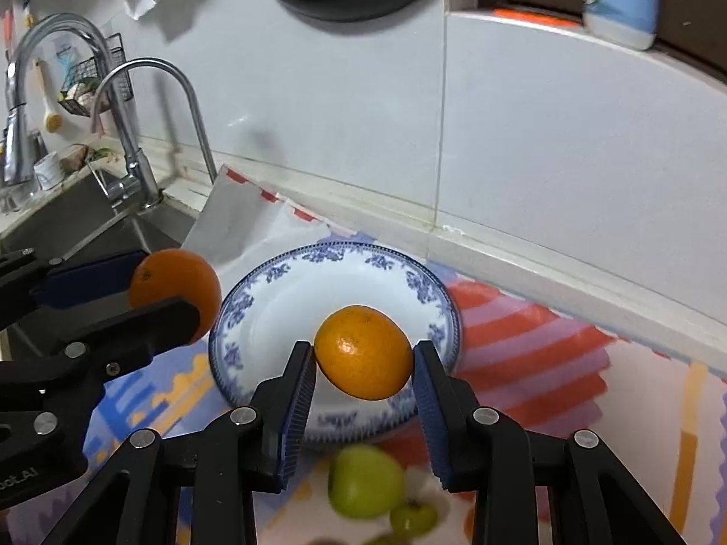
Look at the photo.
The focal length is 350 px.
**Question:** How wide does the hand have to open to take the lighter orange near (363, 352), in cm? Roughly is fine. Just the number.
**Answer:** 3

**Question:** The green apple near (364, 488) — depth, in cm? Roughly is fine. Just the number.
**Answer:** 16

**Question:** I'd like to know which is nearer the camera: the blue-patterned plate near (274, 309) or the lighter orange near (363, 352).
**Answer:** lighter orange

